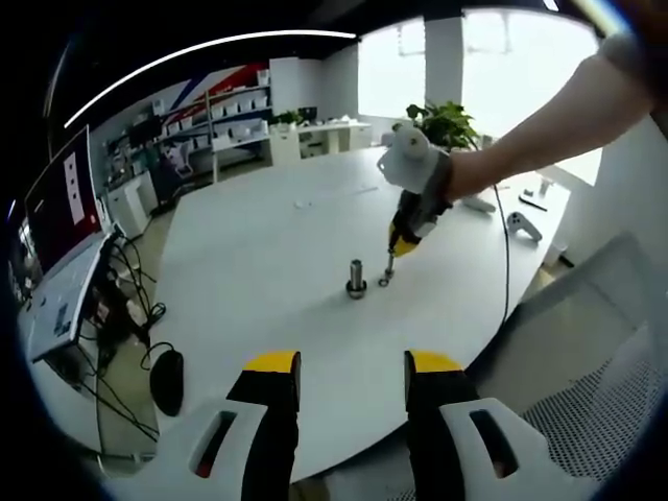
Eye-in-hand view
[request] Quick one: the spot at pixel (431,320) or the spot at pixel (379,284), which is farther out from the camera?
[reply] spot at pixel (379,284)
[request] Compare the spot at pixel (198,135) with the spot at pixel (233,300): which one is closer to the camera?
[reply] spot at pixel (233,300)
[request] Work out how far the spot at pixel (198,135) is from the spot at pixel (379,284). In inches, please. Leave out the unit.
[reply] 225.8
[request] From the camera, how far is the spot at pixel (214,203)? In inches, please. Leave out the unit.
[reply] 29.2
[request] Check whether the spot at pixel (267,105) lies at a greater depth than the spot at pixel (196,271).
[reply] yes
